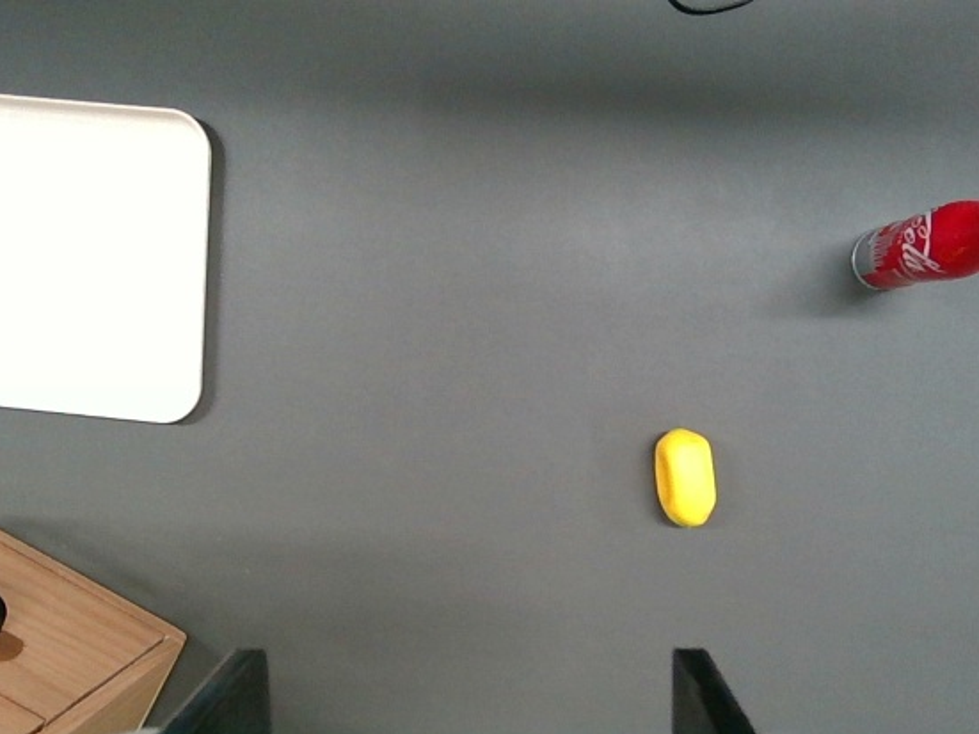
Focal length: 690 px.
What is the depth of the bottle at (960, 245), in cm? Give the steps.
Actual span ≈ 4.9 cm
Edge pixels: (947, 205), (970, 274)
Span in pixels = √((970 - 947)² + (274 - 205)²) = 73 px
Distance = focal length × actual span / span in pixels = 690 × 4.9 / 73 = 46.3 cm
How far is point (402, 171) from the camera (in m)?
0.57
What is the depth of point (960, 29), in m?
0.55
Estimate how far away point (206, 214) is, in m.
0.58
